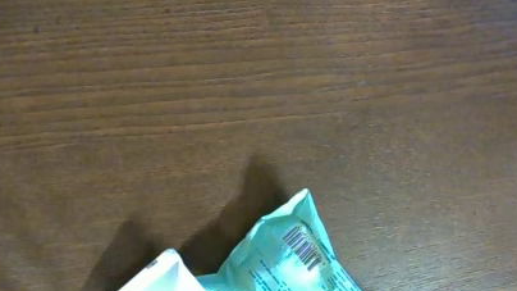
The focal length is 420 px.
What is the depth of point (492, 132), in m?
0.257
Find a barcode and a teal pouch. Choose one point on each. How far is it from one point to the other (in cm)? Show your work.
Barcode: at (298, 240), depth ≈ 22.0 cm
Teal pouch: at (280, 280), depth ≈ 21.5 cm
Gap across the image ≈ 2.2 cm
Depth gap = 22.0 − 21.5 = 0.5 cm
Straight-line distance = √(gap across the image² + depth gap²) = √(2.2² + 0.5²) = 2.3 cm
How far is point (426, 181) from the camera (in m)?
0.255
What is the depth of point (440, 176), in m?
0.256
